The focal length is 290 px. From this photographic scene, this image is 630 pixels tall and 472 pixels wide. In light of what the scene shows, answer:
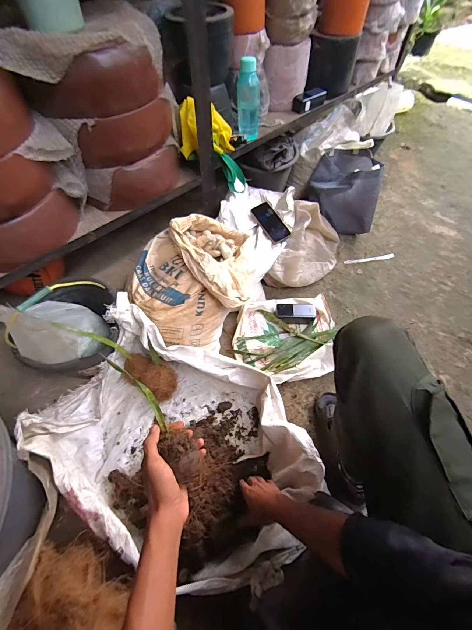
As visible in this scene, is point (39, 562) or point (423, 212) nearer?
point (39, 562)

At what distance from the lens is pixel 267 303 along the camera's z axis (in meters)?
1.01

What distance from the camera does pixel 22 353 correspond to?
699 millimetres

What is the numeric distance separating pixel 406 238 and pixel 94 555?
4.639 feet

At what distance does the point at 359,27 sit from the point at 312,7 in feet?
0.66

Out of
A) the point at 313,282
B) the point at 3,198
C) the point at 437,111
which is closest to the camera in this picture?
the point at 3,198

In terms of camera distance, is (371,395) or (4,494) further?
(4,494)

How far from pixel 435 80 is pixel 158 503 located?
263.9 cm

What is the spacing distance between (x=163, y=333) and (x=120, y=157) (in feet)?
1.52

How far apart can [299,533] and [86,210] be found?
2.921 ft

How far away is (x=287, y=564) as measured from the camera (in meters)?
0.62

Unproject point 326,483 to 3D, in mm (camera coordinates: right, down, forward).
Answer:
(213, 395, 688)

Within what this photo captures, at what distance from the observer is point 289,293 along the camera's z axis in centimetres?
106.0

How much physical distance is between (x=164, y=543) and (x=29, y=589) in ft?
1.35

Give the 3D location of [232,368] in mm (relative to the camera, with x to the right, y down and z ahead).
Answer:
(-11, 151, 833)

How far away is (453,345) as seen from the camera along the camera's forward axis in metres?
0.95

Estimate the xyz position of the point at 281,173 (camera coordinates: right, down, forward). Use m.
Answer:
(0.179, -0.563, 1.169)

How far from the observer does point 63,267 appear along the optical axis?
1.00 meters

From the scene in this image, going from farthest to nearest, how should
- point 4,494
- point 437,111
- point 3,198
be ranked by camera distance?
point 437,111, point 3,198, point 4,494

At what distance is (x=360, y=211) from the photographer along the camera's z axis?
3.556 feet

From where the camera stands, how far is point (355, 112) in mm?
1158

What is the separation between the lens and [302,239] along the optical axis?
1036 millimetres

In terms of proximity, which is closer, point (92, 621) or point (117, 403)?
point (92, 621)
